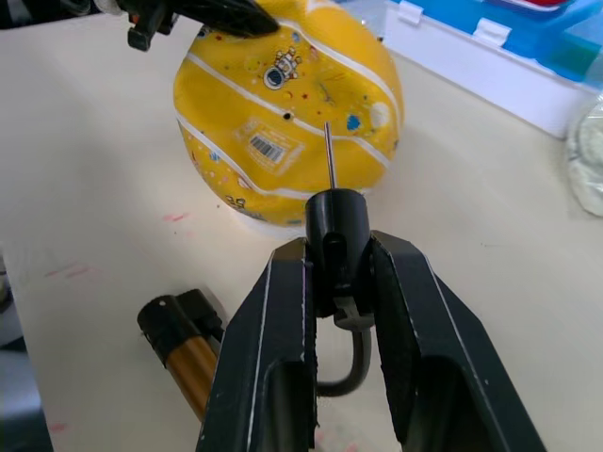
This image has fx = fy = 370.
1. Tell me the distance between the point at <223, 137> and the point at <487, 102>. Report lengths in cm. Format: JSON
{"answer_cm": 35.3}
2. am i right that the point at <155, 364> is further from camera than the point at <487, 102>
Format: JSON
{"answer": false}
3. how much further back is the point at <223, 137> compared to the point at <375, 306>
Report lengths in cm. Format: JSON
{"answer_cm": 17.4}
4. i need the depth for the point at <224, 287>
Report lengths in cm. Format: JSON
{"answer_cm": 27.5}
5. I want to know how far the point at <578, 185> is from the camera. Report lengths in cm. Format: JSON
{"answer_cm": 33.9}
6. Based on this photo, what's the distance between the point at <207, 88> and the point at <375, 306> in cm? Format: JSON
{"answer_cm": 22.9}
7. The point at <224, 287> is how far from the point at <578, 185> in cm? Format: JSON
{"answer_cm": 33.1}
